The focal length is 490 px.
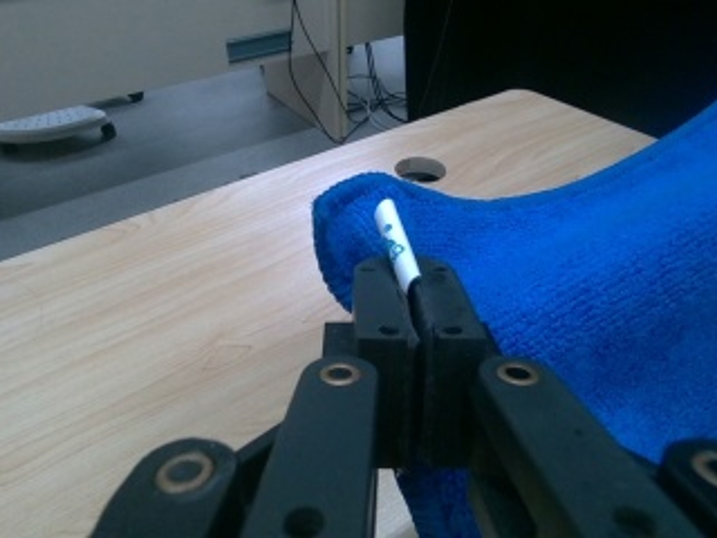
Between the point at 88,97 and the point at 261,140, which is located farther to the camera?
the point at 261,140

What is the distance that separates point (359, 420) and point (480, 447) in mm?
25

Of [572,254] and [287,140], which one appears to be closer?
[572,254]

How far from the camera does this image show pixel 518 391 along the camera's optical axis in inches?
2.66

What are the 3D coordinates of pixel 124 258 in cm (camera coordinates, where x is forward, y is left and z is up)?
(37.0, 18.0, 0.8)

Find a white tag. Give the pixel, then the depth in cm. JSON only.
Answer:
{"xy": [395, 238], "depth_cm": 11.4}

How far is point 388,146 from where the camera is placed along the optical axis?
1.662 ft

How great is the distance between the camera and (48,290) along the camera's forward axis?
342 millimetres

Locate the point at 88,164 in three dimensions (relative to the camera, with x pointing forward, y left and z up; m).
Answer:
(1.607, 0.906, 0.350)

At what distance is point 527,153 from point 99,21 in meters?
1.197

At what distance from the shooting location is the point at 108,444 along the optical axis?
255 mm

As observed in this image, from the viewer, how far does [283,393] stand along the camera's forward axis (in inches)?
11.04

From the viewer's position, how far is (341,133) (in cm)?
179.0

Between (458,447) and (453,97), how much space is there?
5.056 ft

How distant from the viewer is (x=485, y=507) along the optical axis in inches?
2.76

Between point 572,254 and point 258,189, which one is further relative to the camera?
point 258,189

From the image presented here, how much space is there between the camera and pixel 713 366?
14.4 centimetres

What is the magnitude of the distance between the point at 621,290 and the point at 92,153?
187.5 centimetres
